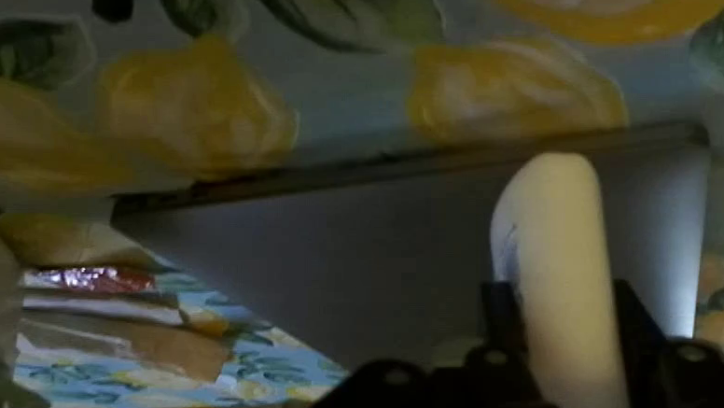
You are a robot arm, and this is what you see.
- Work out how far the bottle @ (557, 254) is from the camera's viewpoint.
- about 15.0 cm
- Let me know the depth of the spot at (285, 358).
- about 55.4 cm
- Of the spot at (682, 3) and the spot at (389, 121), which one is farther from the camera?
- the spot at (389, 121)
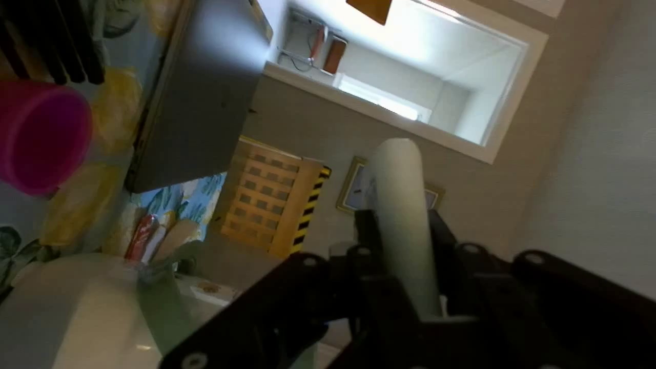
- Work out how far the bottle @ (403, 210) is from the camera's viewpoint.
- about 14.6 cm
- Let me know the depth of the spot at (591, 226).
- about 233.4 cm
- Of the spot at (67, 99) and the spot at (113, 88), which one is farther from the camera?
- the spot at (113, 88)
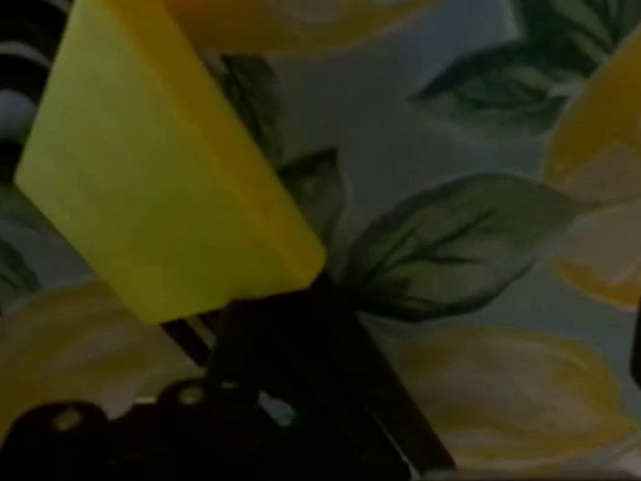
- Work out how far the spot at (282, 257) is from the camera's viewpoint.
- about 14.2 cm
- Let me know the depth of the yellow block @ (162, 160).
- about 13.3 cm
- Of the spot at (302, 109) and the spot at (140, 374), which one is farther from the camera?
- the spot at (140, 374)
